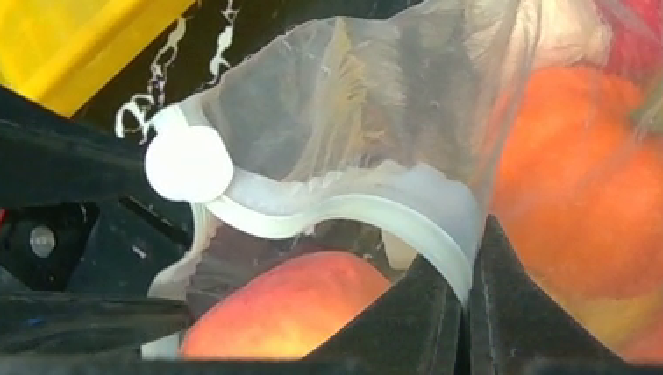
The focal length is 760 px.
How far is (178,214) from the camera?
0.48 metres

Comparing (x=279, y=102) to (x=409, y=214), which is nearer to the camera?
(x=409, y=214)

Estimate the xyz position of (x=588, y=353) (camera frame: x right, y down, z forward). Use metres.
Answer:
(0.028, 0.018, 0.080)

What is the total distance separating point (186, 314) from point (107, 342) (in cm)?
2.2

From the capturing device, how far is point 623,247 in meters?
0.22

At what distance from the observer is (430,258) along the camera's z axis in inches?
4.71

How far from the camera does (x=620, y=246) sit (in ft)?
0.73

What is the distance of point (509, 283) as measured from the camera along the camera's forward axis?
0.350ft

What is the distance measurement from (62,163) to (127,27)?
0.22 metres

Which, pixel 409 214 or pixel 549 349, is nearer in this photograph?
pixel 549 349

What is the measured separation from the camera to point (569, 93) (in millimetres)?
229

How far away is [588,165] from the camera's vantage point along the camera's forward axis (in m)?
0.22

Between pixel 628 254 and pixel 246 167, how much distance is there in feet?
0.41

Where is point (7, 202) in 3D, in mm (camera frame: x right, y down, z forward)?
(-96, 4, 252)

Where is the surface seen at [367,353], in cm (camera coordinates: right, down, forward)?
(0.4, 1.8, 8.5)

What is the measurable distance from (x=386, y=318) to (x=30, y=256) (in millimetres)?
474

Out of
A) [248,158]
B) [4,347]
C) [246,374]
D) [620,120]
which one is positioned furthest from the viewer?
[620,120]

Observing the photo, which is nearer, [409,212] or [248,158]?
[409,212]

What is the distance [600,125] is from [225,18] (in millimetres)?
274

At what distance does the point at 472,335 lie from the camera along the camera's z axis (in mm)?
89

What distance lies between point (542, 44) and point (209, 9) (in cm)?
25.8

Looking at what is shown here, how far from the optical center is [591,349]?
0.266 feet

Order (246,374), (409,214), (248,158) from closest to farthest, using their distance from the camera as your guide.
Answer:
(246,374)
(409,214)
(248,158)
